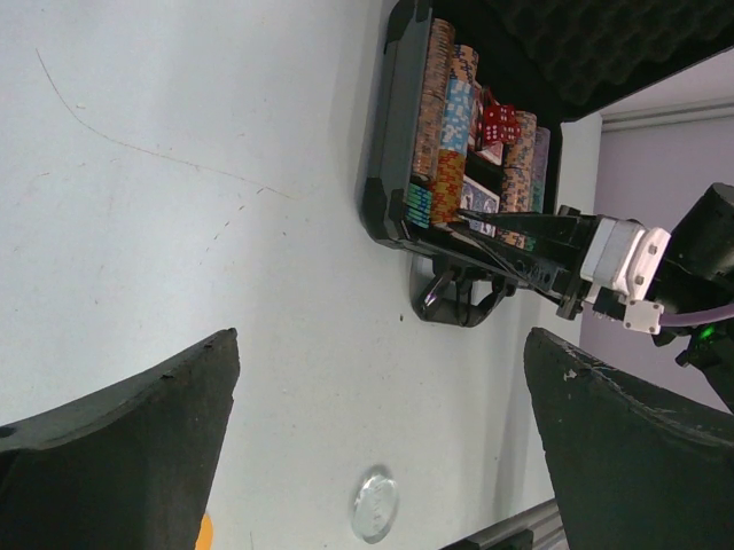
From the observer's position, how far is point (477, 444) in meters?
0.598

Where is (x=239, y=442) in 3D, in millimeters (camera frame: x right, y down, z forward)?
(-86, 113, 334)

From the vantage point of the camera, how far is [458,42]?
448 millimetres

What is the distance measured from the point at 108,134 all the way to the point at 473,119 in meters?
0.348

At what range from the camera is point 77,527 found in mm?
72

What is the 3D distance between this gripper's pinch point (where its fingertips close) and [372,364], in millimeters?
295

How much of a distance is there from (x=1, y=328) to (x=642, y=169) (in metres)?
0.995

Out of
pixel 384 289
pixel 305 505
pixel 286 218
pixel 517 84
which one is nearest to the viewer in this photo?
pixel 286 218

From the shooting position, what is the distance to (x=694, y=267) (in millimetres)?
339

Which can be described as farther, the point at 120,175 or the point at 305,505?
the point at 305,505

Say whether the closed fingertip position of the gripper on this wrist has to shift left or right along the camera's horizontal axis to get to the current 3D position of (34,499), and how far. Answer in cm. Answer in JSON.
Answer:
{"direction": "left", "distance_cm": 4.6}

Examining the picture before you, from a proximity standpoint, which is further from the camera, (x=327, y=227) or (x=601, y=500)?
(x=327, y=227)

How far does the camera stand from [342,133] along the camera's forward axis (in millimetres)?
395

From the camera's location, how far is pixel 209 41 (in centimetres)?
30.2

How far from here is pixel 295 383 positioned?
1.213ft

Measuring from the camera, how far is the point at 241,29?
0.319 meters

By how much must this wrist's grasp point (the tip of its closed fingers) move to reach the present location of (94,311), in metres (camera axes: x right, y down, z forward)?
(-0.146, 0.000, 0.112)

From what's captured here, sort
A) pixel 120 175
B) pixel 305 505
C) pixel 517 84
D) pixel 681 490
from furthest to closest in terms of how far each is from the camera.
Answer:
pixel 517 84 → pixel 305 505 → pixel 120 175 → pixel 681 490

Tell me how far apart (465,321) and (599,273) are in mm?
241

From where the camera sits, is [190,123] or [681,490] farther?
[190,123]

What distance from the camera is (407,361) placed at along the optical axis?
479 mm

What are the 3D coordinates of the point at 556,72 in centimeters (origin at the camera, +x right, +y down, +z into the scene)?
(21.3, -22.7, 54.4)

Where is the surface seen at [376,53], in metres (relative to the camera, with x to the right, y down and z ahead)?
(0.009, -0.190, 0.421)

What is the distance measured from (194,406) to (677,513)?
0.314 ft

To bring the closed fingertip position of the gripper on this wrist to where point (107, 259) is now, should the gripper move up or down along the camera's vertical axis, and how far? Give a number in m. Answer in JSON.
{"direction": "up", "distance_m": 0.027}

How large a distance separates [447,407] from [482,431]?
100 mm

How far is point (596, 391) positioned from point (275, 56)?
32.1cm
